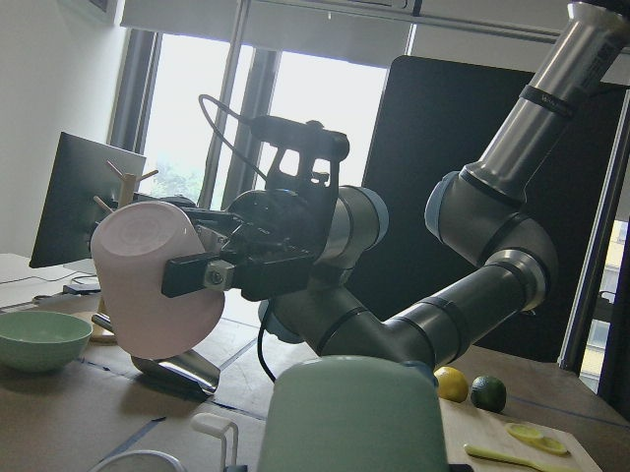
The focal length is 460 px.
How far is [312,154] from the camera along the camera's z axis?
0.355 metres

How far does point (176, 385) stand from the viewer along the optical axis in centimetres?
67.1

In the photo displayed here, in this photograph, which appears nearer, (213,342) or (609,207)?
(213,342)

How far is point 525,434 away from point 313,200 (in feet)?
2.022

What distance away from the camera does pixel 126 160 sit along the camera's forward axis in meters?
1.341

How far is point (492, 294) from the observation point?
51.7cm

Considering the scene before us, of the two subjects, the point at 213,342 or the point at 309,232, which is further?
the point at 213,342

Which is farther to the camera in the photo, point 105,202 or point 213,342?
point 105,202

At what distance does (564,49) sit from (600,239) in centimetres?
92.5

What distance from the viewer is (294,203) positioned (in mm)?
359

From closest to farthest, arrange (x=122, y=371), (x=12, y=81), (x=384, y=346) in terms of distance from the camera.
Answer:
(x=384, y=346), (x=122, y=371), (x=12, y=81)

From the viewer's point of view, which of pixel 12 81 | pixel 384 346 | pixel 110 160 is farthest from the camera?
pixel 12 81

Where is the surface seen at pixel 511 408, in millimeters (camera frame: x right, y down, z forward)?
(386, 336, 902)

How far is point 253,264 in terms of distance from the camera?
301mm

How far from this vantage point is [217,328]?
39.47 inches

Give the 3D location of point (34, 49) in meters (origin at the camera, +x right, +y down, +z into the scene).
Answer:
(-1.470, -0.992, 2.386)

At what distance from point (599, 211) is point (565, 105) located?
35.64 inches

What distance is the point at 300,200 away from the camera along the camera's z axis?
364 millimetres

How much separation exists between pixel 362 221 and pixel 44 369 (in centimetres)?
48.7

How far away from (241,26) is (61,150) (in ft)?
2.492

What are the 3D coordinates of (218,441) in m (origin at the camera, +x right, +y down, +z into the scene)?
(-0.120, 0.250, 0.565)

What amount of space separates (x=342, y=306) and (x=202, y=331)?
6.40 inches

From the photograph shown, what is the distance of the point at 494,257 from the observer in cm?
59.8
